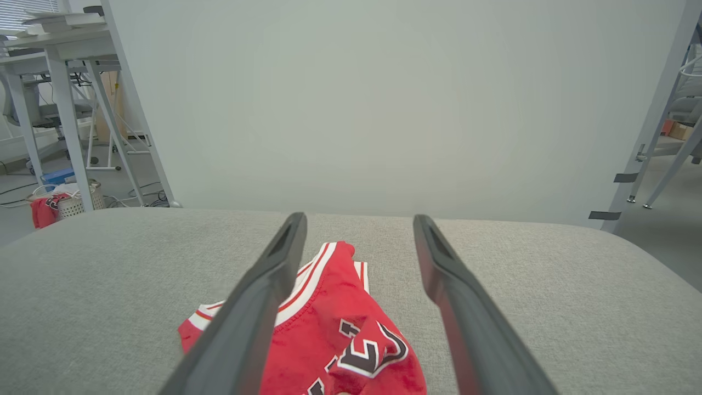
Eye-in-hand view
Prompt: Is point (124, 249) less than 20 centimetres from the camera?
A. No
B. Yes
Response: A

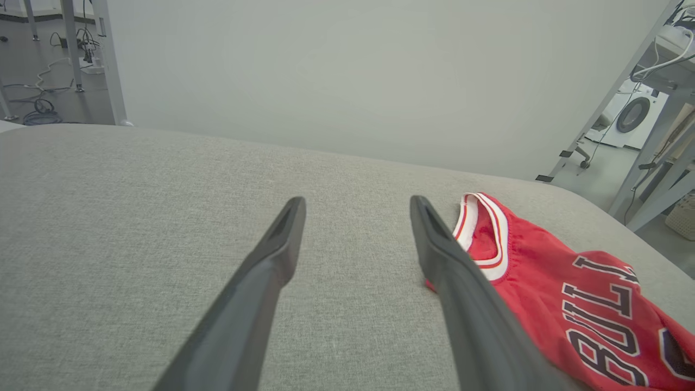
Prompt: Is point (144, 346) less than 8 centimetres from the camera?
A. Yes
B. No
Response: B

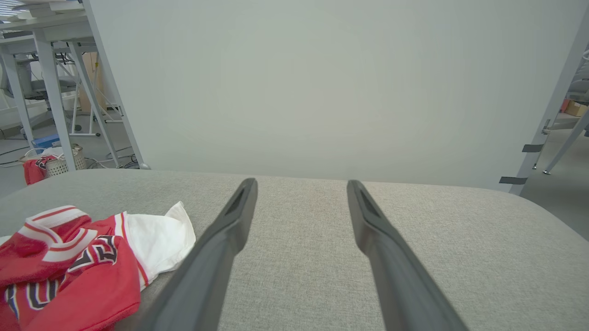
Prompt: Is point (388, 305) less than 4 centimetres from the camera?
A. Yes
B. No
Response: B

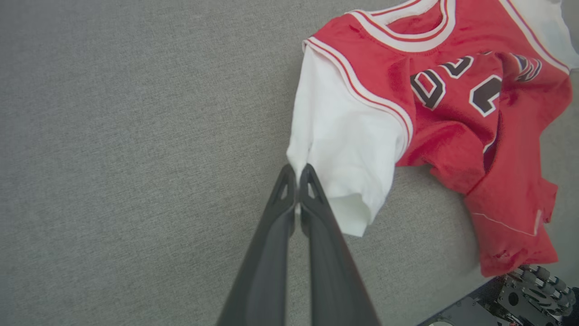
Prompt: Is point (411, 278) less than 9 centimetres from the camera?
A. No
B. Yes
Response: A

